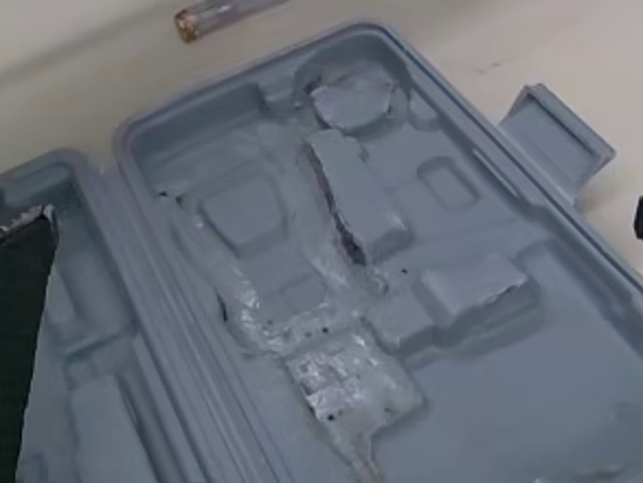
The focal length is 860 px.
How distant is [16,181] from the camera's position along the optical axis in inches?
12.18

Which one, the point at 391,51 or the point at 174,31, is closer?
the point at 391,51

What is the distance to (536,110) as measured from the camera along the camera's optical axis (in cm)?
28.9

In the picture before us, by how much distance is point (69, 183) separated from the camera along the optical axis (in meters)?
0.310

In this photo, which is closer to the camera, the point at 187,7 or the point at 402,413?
the point at 402,413

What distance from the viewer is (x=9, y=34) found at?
39.8 centimetres

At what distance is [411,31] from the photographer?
37.1cm

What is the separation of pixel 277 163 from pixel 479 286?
91 mm

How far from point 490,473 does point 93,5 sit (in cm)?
28.7

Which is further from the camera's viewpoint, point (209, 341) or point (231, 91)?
point (231, 91)

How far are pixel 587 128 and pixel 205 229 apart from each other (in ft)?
0.434

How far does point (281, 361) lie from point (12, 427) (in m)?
0.185

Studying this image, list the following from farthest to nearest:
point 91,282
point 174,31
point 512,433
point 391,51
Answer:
point 174,31
point 391,51
point 91,282
point 512,433

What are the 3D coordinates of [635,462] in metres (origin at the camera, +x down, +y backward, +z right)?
(0.058, -0.240, 0.083)

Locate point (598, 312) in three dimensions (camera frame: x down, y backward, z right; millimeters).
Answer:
(21, -269, 83)

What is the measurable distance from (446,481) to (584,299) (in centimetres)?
7.3

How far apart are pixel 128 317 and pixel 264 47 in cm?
15.0

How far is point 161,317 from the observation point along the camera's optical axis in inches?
10.69

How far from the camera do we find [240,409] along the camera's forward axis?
0.834 ft

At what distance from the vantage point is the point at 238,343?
273 millimetres

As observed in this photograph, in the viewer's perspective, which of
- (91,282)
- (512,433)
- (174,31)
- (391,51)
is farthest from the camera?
(174,31)

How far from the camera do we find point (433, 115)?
321 mm

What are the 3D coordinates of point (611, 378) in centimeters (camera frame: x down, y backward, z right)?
(3.9, -25.7, 8.3)
